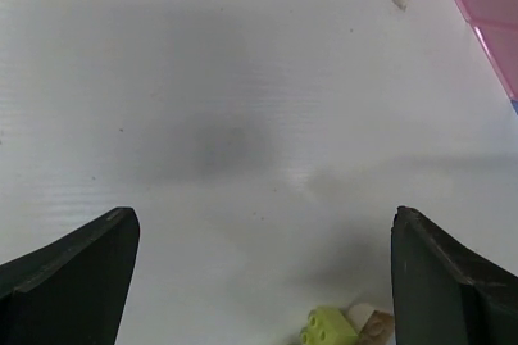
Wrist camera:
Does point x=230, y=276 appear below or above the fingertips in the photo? below
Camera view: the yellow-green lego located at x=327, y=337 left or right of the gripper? right
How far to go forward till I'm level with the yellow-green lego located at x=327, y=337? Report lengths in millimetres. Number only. 46
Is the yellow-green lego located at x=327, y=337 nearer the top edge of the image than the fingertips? no
